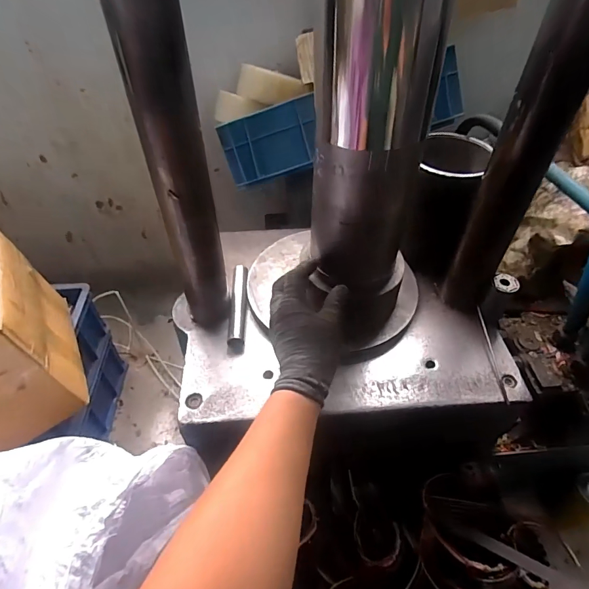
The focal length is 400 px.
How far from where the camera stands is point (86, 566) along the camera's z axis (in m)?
0.395

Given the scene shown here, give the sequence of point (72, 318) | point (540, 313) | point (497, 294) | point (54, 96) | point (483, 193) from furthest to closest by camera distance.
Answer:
point (54, 96), point (72, 318), point (540, 313), point (497, 294), point (483, 193)

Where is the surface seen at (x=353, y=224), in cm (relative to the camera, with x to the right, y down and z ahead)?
(6.9, -8.1, 46.4)

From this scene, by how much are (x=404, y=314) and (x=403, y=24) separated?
0.368 m

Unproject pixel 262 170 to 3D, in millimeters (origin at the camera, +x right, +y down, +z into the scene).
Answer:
(-60, -233, 756)

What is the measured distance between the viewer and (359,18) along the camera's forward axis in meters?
0.340

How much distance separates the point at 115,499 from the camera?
42.7 centimetres

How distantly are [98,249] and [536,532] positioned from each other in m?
1.304

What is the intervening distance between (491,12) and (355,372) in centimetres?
66.3

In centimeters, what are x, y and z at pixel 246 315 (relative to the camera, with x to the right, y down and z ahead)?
(-7.3, 3.3, 61.5)

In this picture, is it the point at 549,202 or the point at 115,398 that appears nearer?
the point at 549,202

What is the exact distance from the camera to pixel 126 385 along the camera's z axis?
1030mm

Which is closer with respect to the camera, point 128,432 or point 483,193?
point 483,193

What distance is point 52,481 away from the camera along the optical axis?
0.513m

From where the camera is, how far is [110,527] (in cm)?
41.9

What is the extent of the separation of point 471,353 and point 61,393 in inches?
24.13

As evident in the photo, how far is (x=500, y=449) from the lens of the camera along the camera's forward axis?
66.1cm

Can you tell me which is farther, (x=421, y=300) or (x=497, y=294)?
(x=421, y=300)

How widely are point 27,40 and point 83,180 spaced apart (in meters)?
0.325

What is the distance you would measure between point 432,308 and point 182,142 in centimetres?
43.6

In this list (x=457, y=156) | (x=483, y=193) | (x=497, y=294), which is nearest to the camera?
(x=483, y=193)

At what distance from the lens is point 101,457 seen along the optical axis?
0.562m

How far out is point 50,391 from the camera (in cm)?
60.1
